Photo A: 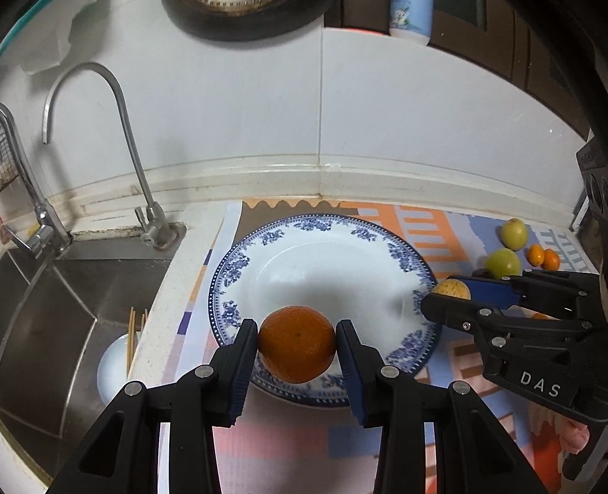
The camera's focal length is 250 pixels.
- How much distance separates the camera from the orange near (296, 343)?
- Maybe 105 mm.
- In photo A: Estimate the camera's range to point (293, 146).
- Looks like 324 mm.
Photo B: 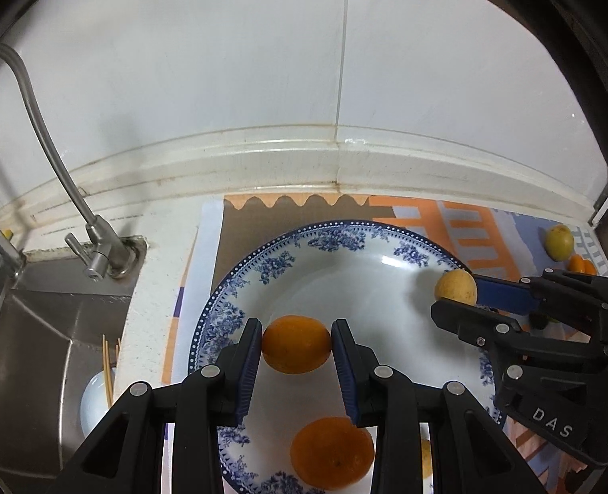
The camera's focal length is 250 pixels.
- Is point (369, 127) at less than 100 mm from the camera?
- No
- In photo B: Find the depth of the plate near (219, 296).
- Around 151 mm.
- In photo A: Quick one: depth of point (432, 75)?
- I'd estimate 241 mm.
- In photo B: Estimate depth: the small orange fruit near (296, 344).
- The depth is 106 mm.
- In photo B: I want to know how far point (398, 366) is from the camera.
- Its depth is about 133 mm.
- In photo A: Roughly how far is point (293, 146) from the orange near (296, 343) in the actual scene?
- Straight line: 286 mm.
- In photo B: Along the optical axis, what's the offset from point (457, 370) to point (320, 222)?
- Point (320, 222) is 67 mm farther back.
